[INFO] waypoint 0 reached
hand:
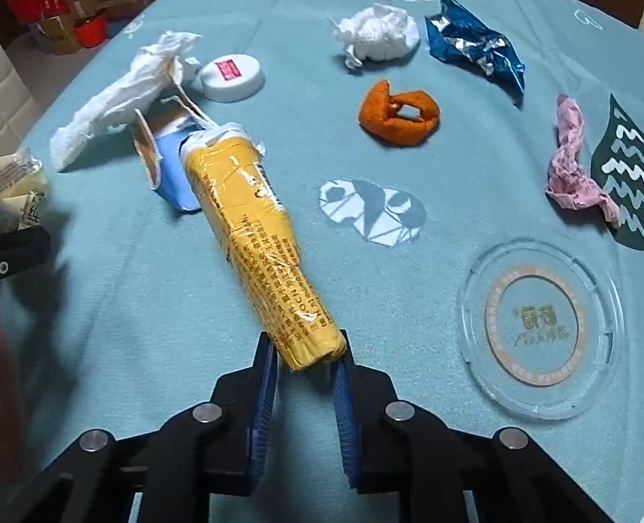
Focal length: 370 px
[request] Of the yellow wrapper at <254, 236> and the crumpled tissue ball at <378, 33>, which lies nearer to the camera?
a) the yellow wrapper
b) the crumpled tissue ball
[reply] a
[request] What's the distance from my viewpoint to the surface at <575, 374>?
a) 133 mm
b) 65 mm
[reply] a
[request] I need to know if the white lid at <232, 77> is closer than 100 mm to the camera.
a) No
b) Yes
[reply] a
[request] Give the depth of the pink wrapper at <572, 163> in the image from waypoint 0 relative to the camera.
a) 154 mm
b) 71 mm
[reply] a
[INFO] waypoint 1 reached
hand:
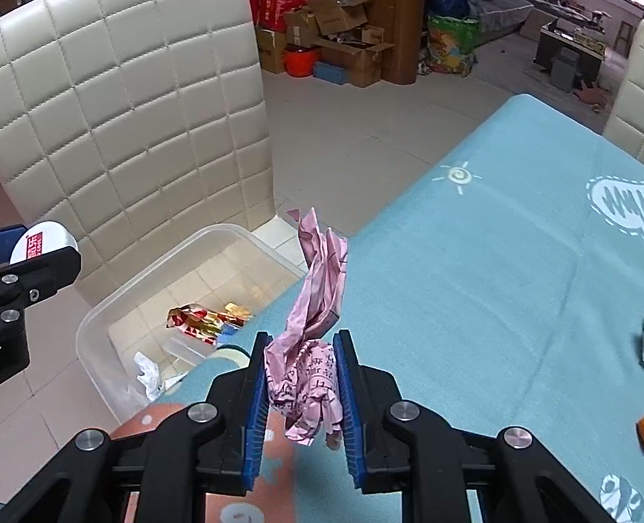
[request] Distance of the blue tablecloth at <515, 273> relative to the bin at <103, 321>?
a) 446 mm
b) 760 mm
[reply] a
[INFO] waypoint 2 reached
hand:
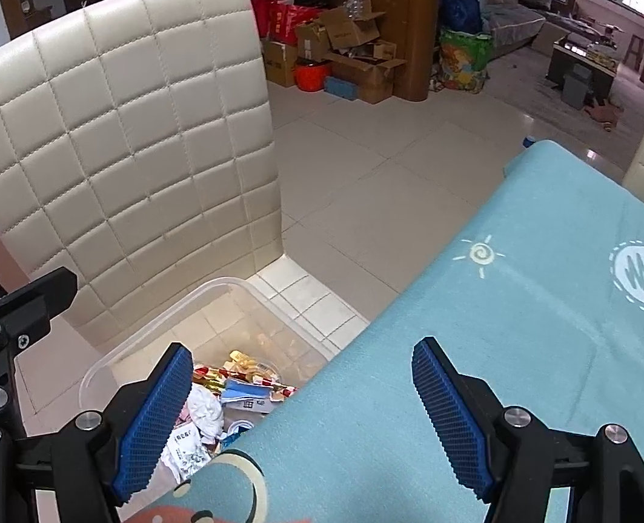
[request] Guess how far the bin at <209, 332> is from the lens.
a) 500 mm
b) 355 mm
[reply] a
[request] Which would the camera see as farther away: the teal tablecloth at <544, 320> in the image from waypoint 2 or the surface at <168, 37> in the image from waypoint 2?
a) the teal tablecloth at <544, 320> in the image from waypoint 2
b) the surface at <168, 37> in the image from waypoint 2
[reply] b
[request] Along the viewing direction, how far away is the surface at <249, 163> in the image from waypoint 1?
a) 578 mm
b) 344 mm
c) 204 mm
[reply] a
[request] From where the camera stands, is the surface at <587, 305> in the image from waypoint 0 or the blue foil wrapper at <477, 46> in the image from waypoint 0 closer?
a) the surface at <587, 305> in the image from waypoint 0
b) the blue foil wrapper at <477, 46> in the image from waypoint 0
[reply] a
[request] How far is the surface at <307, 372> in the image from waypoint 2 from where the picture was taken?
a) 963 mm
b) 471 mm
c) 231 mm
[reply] b
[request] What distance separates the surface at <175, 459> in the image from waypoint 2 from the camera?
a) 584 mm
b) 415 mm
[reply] b
